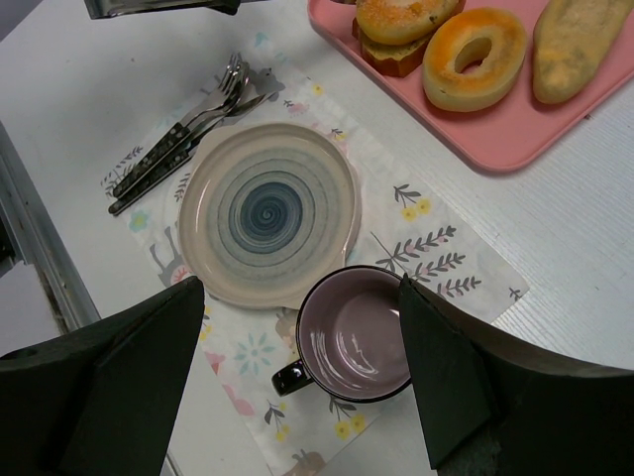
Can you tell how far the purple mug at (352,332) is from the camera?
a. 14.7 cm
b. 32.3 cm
b
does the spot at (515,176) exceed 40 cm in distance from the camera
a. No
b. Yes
a
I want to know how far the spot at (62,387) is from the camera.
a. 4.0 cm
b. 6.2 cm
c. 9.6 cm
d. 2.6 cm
b
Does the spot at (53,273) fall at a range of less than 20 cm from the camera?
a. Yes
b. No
b
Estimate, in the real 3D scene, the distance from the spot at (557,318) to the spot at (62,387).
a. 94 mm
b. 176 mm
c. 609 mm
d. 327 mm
d
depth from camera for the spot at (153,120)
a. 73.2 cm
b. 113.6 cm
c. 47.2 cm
c
